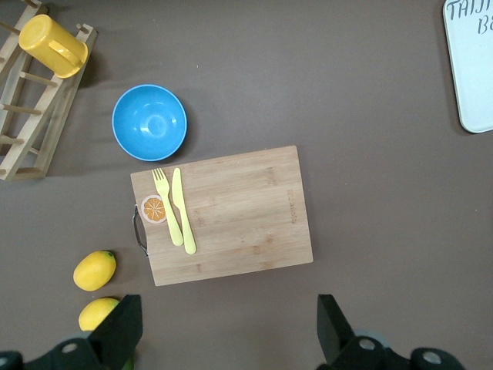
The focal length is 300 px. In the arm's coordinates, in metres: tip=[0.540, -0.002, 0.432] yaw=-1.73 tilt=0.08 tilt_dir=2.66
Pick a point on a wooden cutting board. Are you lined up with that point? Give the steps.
Wooden cutting board: pixel (245, 198)
Where the gripper would land: (249, 185)
Offset right in the picture ~ -0.008 m
Offset up in the picture ~ -0.026 m
Picture right, in the arm's axes = (cos(yaw), sin(yaw)) = (cos(-1.73), sin(-1.73)) = (-0.159, -0.987)
Picture up, in the arm's axes = (-sin(yaw), cos(yaw)) = (0.987, -0.159)
Move = offset right * picture right + offset up * picture up = -0.008 * (-0.159, -0.987) + (-0.026) * (0.987, -0.159) = (-0.024, 0.012) m
New position = tip + move = (0.540, -0.002) + (-0.024, 0.012) = (0.516, 0.010) m
Length of the move = sqrt((-0.024)**2 + 0.012**2) = 0.027 m
Lined up (within 0.02 m)? 0.027 >= 0.02, so no
